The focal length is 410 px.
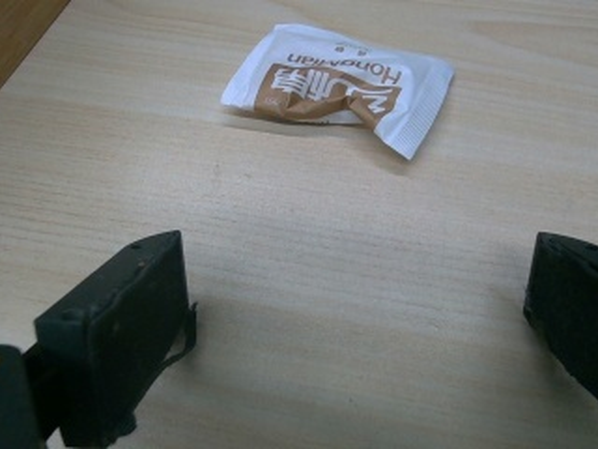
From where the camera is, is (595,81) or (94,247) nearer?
(94,247)

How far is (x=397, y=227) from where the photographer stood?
0.374 ft

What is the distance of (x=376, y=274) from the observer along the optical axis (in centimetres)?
10.8

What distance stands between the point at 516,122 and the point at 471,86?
20mm

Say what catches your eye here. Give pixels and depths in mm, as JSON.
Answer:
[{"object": "sachet", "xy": [337, 88], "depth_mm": 131}]

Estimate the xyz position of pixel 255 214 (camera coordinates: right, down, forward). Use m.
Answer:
(-0.012, -0.003, 0.118)

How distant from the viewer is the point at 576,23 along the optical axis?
152mm

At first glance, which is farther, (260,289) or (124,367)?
(260,289)

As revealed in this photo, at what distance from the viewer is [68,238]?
118mm

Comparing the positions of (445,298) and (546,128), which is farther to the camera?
(546,128)

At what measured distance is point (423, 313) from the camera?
0.102 metres

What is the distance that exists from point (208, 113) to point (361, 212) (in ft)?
0.206

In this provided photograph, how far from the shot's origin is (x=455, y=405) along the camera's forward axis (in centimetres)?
9.1

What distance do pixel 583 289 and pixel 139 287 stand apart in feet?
0.254

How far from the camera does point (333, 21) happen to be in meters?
0.158

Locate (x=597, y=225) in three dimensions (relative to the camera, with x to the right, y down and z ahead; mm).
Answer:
(85, 0, 111)

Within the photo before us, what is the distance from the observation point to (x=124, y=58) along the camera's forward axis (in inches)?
6.01
